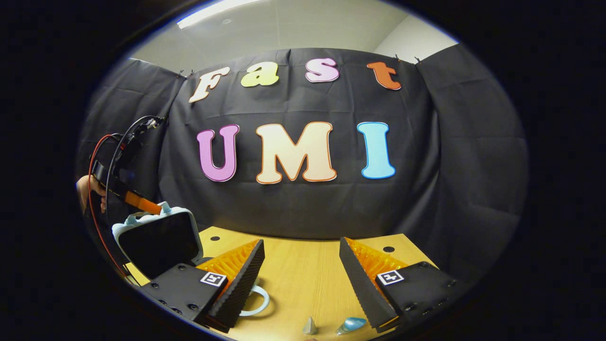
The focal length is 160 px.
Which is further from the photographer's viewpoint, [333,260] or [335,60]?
[335,60]

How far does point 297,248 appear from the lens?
63.4cm

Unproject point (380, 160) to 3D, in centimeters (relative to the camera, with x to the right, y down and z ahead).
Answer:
(36.7, -7.7, 66.6)

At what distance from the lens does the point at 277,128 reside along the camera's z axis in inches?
27.11

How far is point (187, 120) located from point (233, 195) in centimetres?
66.4

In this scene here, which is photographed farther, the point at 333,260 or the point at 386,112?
the point at 386,112

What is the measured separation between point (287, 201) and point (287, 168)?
174 millimetres

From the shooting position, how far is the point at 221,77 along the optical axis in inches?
28.18

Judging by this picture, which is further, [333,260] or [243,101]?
[243,101]

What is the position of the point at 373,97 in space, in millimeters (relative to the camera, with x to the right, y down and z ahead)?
(384, -483, 677)

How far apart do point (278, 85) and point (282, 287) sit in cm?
104.2

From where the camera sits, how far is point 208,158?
694 mm

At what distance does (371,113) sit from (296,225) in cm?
75.0

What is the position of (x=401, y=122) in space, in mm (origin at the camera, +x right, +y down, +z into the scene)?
(526, -316, 660)

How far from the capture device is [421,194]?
2.200 ft

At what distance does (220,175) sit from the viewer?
68.7cm

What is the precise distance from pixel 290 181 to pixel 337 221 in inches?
12.13

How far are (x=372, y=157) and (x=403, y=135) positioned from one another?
246 millimetres

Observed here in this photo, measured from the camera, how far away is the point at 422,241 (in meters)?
0.68

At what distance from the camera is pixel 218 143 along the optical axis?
2.268 feet

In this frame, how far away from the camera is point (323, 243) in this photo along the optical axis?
2.212ft
